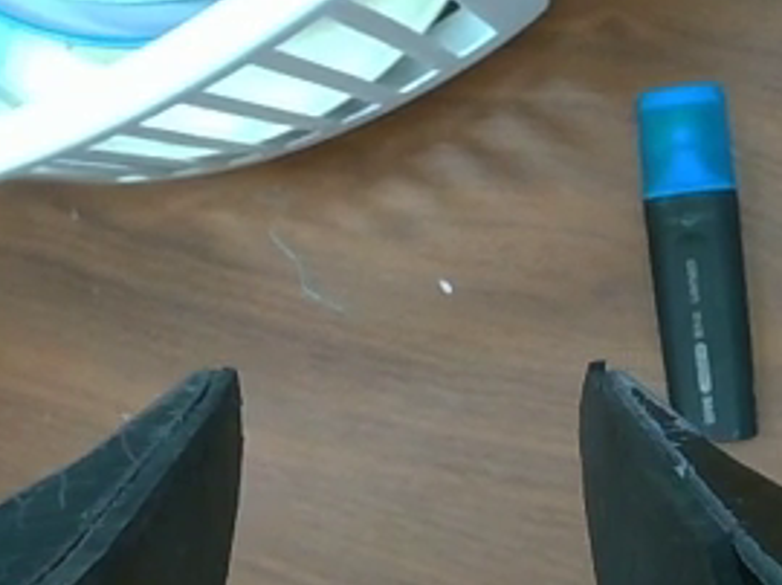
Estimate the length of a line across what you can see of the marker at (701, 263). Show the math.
True span ≈ 2.6 cm
Endpoints: (652, 268), (741, 260)
Span in the image = √((741 − 652)² + (268 − 260)²) = 89 px
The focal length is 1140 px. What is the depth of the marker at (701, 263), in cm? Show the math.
Distance from the camera = focal length × true span / span in the image = 1140 × 2.6 / 89 = 33.3 cm
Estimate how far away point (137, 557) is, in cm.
9.4
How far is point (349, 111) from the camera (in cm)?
35.6
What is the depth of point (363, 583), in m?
0.378
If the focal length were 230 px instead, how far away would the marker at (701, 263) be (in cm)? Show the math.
Distance from the camera = focal length × true span / span in the image = 230 × 2.6 / 89 = 6.7 cm
